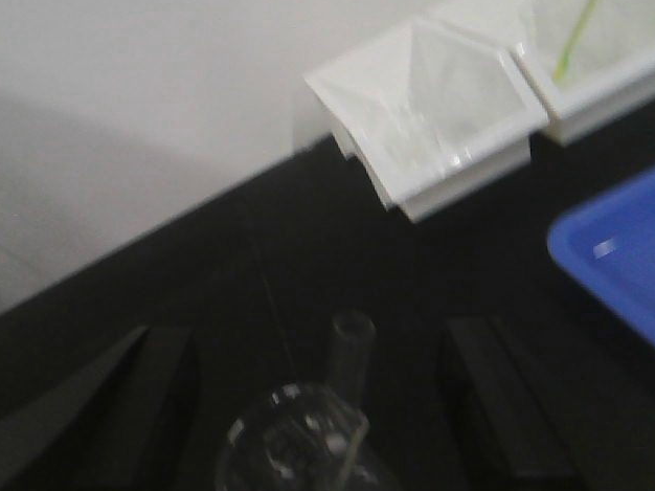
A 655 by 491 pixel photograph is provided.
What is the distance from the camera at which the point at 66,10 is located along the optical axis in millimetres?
544

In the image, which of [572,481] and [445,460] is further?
[445,460]

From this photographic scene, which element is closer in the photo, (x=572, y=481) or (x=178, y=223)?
(x=572, y=481)

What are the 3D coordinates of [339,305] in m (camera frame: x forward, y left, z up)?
(0.477, -0.011, -0.055)

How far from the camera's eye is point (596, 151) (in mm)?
480

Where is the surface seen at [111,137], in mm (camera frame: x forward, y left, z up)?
(628, 266, 133)

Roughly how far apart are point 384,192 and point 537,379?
0.416m

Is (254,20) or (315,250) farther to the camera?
(254,20)

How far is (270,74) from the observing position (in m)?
0.641

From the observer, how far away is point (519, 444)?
0.258 feet

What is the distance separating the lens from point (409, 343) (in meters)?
0.414

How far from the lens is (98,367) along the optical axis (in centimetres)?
9.5

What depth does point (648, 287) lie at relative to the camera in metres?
0.363

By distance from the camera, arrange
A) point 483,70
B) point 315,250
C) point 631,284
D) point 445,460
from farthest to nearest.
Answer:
point 315,250
point 483,70
point 631,284
point 445,460

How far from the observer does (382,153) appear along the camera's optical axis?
45.8cm

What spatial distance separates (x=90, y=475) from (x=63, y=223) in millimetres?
676

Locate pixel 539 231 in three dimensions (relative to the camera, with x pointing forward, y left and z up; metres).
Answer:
(0.441, -0.179, 0.012)

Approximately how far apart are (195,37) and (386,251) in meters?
0.341

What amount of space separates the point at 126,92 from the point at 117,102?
0.051 ft

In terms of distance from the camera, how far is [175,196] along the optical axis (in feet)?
2.275

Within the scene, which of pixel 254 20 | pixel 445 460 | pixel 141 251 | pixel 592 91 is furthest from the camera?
pixel 141 251

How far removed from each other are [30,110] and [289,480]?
1.709 ft

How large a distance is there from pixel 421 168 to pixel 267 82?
0.278 m
